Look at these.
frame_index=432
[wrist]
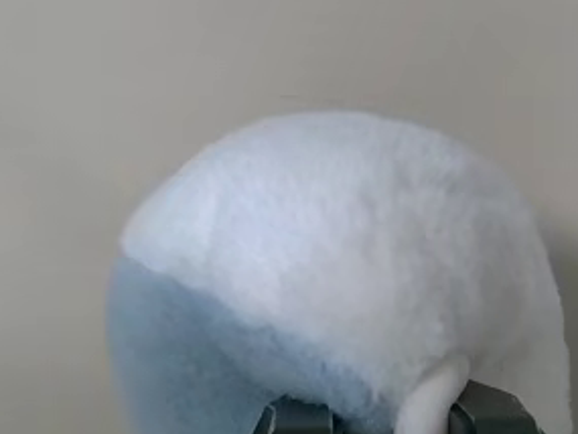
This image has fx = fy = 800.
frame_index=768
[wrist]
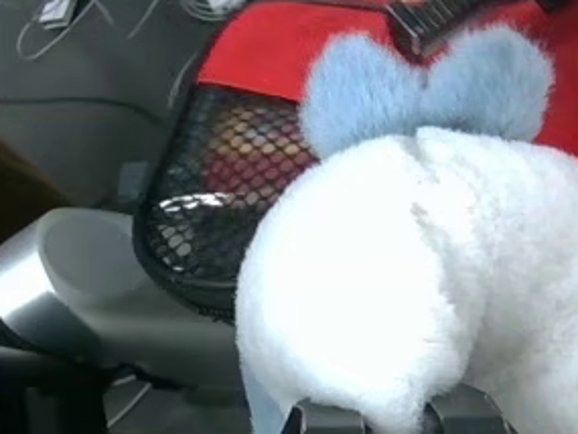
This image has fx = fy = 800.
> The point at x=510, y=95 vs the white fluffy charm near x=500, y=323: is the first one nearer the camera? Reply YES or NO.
NO
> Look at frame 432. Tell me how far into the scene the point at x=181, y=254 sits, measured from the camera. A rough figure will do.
It's roughly 96 millimeters from the lens.
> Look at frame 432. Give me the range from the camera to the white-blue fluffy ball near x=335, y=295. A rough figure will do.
It's 84 millimeters away.
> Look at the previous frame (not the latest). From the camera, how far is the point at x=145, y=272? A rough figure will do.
Around 100 millimeters.
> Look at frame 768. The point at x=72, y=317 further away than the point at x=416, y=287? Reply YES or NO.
YES
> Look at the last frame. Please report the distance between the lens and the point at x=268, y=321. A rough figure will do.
Around 95 millimeters.
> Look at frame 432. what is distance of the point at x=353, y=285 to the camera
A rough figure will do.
Around 84 millimeters.
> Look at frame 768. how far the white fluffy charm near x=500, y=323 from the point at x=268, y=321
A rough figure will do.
It comes to 29 millimeters.
